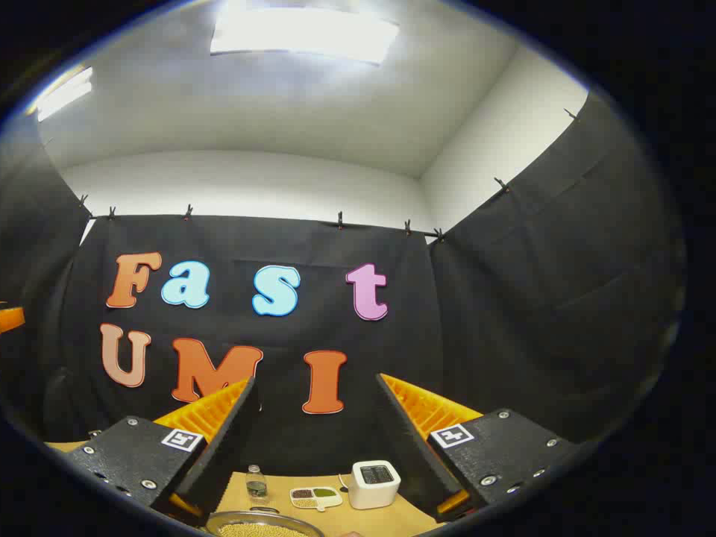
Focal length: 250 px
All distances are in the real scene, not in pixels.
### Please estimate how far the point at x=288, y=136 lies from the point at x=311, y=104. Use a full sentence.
As the crow flies, the point at x=288, y=136 to the point at x=311, y=104 is 0.424 m.

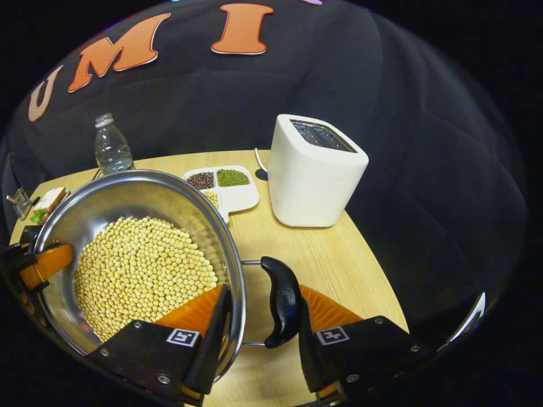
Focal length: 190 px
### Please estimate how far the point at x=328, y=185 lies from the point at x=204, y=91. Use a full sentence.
As the crow flies, the point at x=328, y=185 to the point at x=204, y=91 is 0.452 m.

